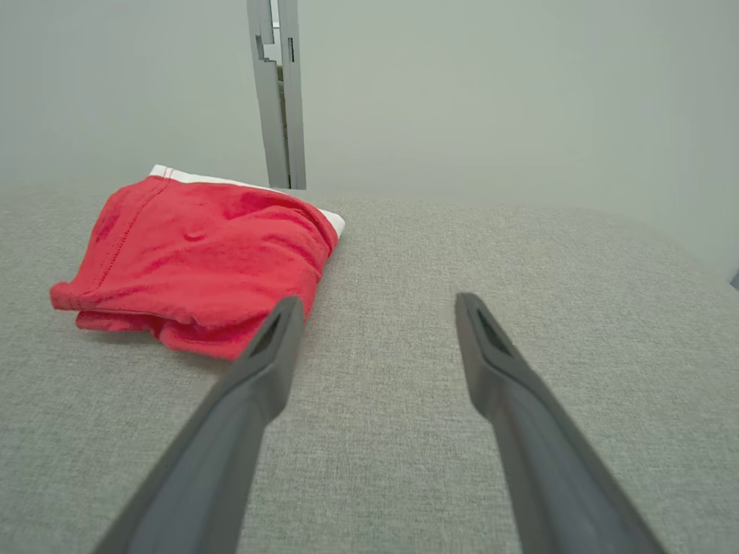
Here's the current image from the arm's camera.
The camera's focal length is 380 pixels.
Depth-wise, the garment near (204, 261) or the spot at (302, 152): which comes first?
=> The garment near (204, 261)
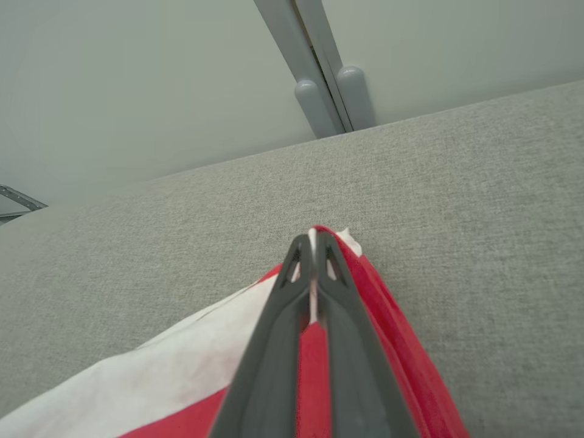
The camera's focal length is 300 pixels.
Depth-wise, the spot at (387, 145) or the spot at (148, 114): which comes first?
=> The spot at (387, 145)
